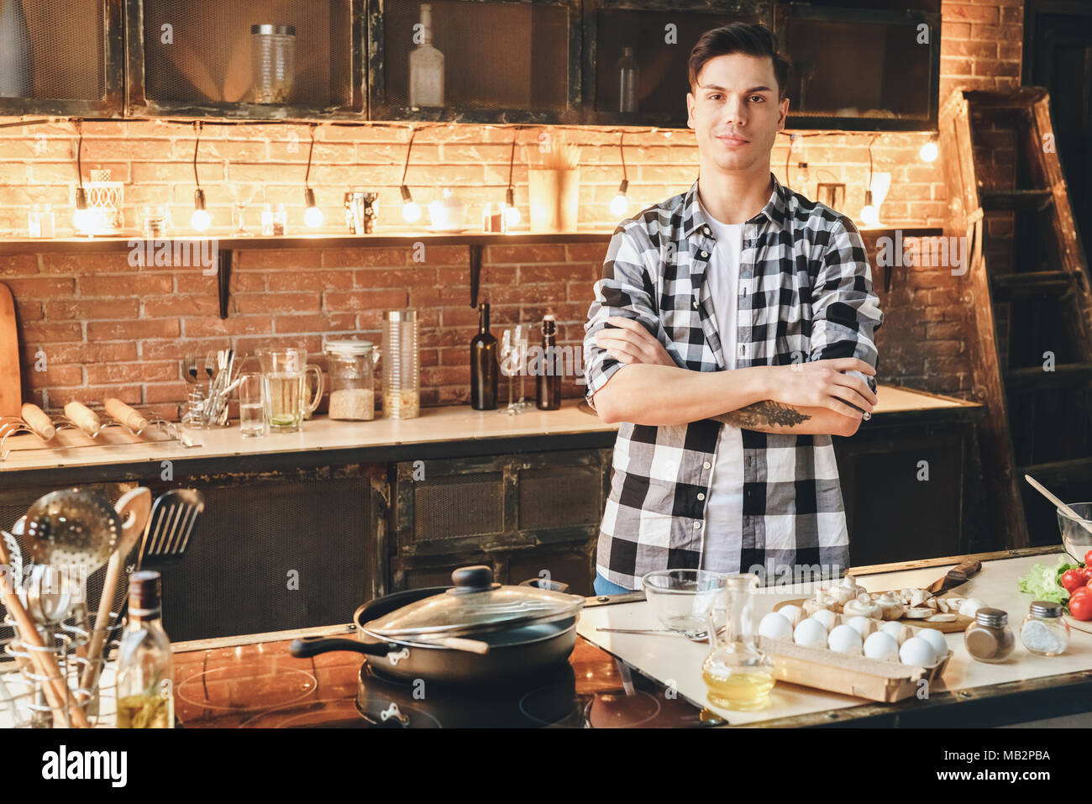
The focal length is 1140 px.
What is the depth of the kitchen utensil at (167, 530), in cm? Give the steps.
Edge pixels: (184, 489), (157, 570)
Actual span ≈ 10.1 cm
Span in pixels = √((184 - 157)² + (570 - 489)²) = 85 px
Distance = focal length · actual span / span in pixels = 1140 · 10.1 / 85 = 135.5 cm
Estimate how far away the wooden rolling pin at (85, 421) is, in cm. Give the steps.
Edge pixels: (65, 405), (100, 430)
Actual span ≈ 12.3 cm
Span in pixels = √((100 - 65)² + (430 - 405)²) = 43 px
Distance = focal length · actual span / span in pixels = 1140 · 12.3 / 43 = 326.1 cm
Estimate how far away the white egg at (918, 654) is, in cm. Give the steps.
Edge pixels: (898, 654), (937, 654)
Actual span ≈ 5.1 cm
Span in pixels = 937 - 898 = 39 px
Distance = focal length · actual span / span in pixels = 1140 · 5.1 / 39 = 149.1 cm
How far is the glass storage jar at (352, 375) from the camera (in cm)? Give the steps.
Edge pixels: (352, 338), (352, 420)
Actual span ≈ 25.8 cm
Span in pixels = 420 - 338 = 82 px
Distance = focal length · actual span / span in pixels = 1140 · 25.8 / 82 = 358.7 cm
